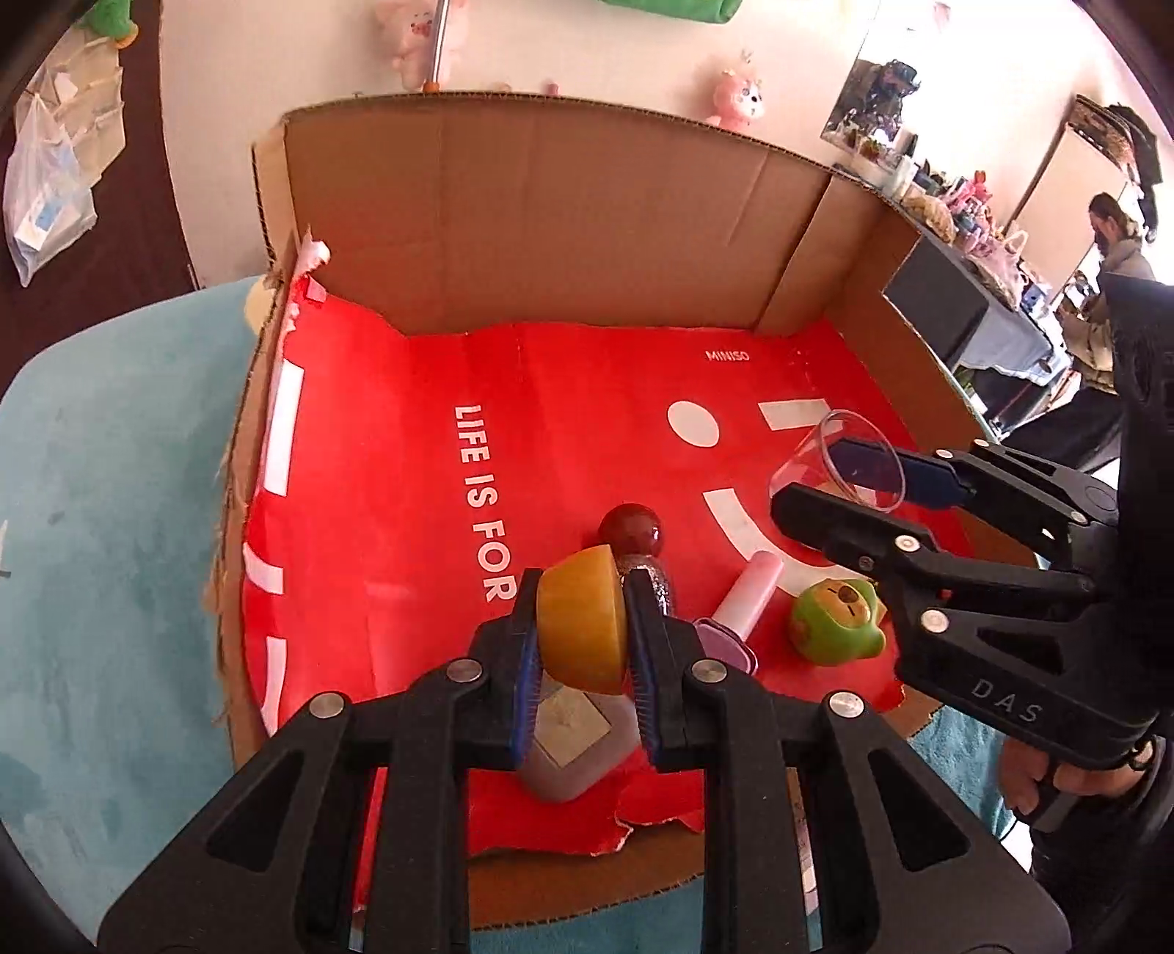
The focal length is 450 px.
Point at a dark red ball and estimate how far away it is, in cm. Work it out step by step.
Position in the image: (633, 531)
Endpoints: (599, 529), (662, 529)
Size in pixels = 662 − 599 = 63 px
Physical size ≈ 2.5 cm
Depth = focal length × physical size / size in pixels = 450 × 2.5 / 63 = 17.9 cm
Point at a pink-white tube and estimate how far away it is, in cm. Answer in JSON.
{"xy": [743, 604], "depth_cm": 16.6}
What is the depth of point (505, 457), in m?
0.204
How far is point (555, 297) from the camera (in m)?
0.242
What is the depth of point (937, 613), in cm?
7.8
